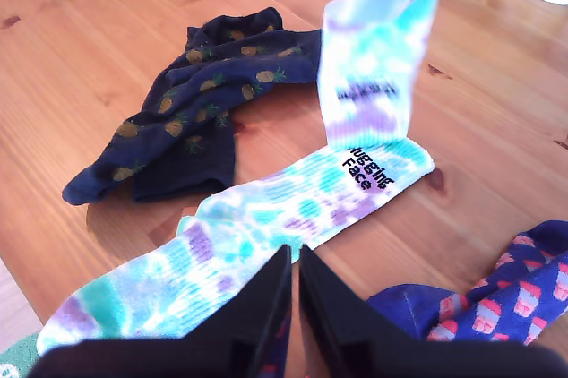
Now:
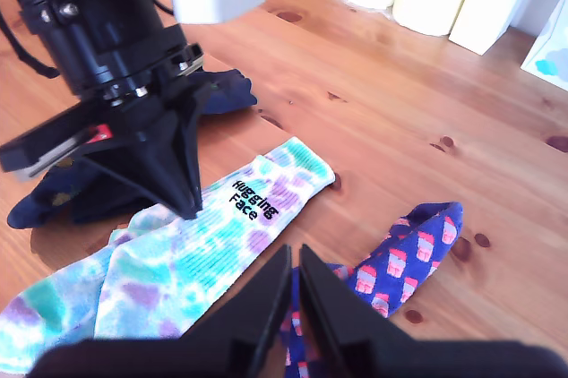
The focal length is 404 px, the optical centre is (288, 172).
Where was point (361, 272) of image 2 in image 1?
[482, 308]
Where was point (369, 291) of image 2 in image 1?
[489, 331]
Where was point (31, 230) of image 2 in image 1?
[88, 205]
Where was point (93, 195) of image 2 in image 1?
[158, 171]
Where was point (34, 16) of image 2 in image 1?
moved
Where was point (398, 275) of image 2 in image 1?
[526, 314]
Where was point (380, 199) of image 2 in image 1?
[492, 206]
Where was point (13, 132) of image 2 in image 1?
[71, 86]
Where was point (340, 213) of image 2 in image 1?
[443, 220]
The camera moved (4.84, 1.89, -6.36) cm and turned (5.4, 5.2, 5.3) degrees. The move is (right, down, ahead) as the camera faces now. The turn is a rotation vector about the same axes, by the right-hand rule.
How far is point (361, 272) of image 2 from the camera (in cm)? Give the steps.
Match in image 1: (482, 308)
Lens distortion: small
Without the rotation = (482, 308) rotated by (-5.4, -5.2, -5.3) degrees = (458, 328)
Disparity in x = 458 - 361 = 97 px
Pixels from centre = 458 - 288 = 170 px
Depth = (focal length * move right - pixels from centre * move ahead) / disparity = (404 * 4.84 - 170 * (-6.36)) / 97 = (1955.36 - (-1081.2)) / 97 = 3036.56 / 97 = 31.3 cm
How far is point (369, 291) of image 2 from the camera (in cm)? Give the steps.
Match in image 1: (489, 331)
Lens distortion: small
Without the rotation = (489, 331) rotated by (-5.4, -5.2, -5.3) degrees = (467, 351)
Disparity in x = 467 - 369 = 98 px
Pixels from centre = 467 - 288 = 179 px
Depth = (focal length * move right - pixels from centre * move ahead) / disparity = (404 * 4.84 - 179 * (-6.36)) / 98 = (1955.36 - (-1138.44)) / 98 = 3093.8 / 98 = 31.6 cm
